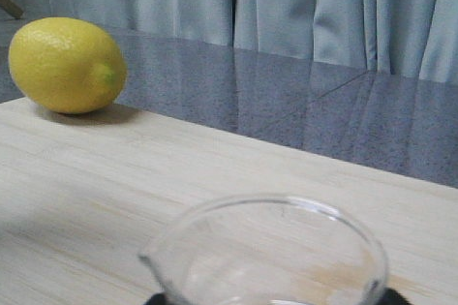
<question>how wide is the lemon, more than 0.04 m?</question>
<answer>Yes</answer>
<question>Depth to the lemon, please. Reply in plain English.</question>
<answer>Seen from the camera, the lemon lies at a depth of 0.299 m.</answer>
